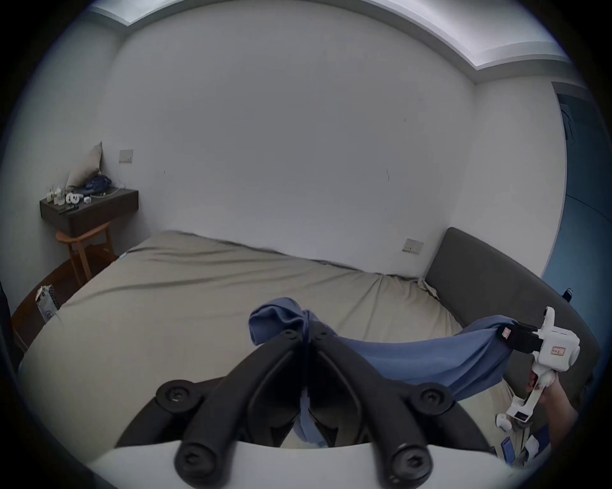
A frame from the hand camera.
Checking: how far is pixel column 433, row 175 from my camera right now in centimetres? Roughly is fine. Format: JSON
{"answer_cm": 96}
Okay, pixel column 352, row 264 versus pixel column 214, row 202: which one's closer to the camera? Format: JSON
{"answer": "pixel column 214, row 202"}
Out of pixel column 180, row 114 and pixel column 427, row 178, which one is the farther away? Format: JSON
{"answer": "pixel column 427, row 178"}
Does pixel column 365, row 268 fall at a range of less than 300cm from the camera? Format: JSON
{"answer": true}
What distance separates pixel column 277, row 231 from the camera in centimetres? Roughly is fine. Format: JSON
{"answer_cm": 106}
